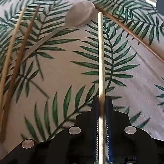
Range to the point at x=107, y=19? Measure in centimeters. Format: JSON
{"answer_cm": 21.2}
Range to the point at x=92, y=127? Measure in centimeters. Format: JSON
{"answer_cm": 8.7}
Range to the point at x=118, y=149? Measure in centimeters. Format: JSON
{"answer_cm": 7.3}
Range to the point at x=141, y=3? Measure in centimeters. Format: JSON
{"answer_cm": 22.6}
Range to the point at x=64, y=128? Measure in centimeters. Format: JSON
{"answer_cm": 15.2}
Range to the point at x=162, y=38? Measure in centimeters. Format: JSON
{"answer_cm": 19.2}
